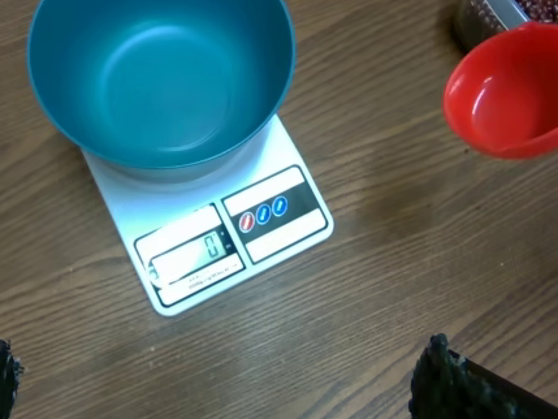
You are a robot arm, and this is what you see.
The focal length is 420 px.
How far in the gripper's pointing direction does the scale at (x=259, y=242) lie beyond the fingertips? (in cm)
=> The scale: 20.9 centimeters.
how far is the hand from the scoop at the finger tips
(in cm)
=> Something like 22.4 centimeters.
which way to nudge the arm for the scale, left or right
=> Easy: right.
